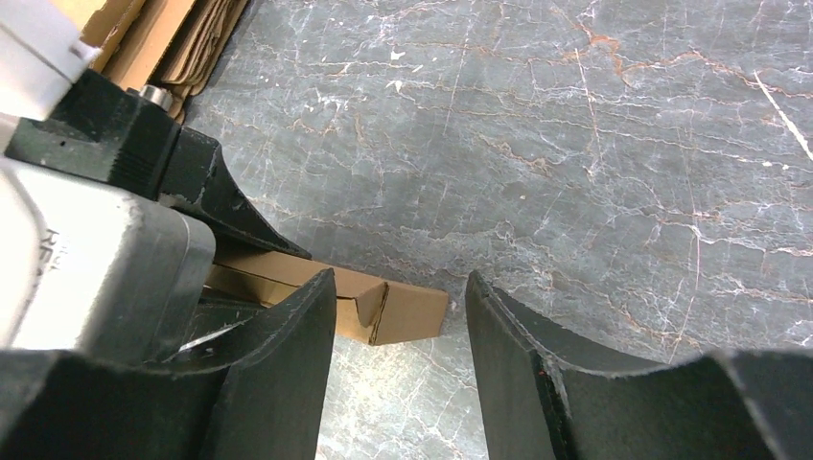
The depth of the box at pixel (390, 311) is 0.173m.
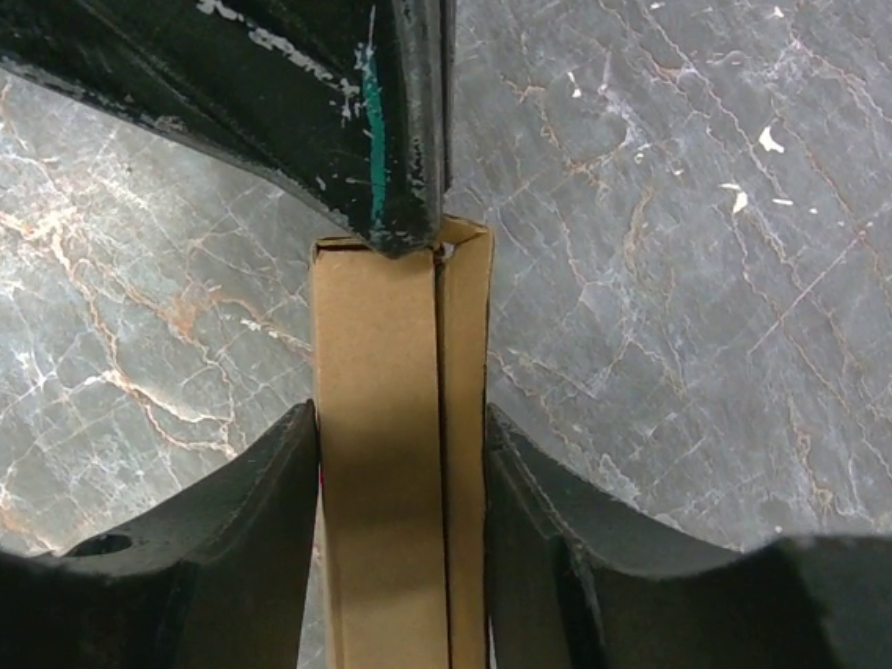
The depth of the small brown cardboard box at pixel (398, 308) is 0.135m.
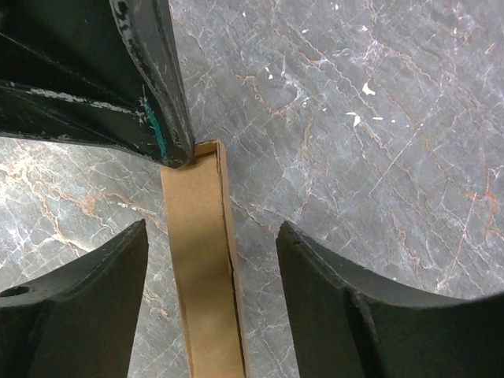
The depth of the narrow cardboard strip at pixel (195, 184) is 0.144m.
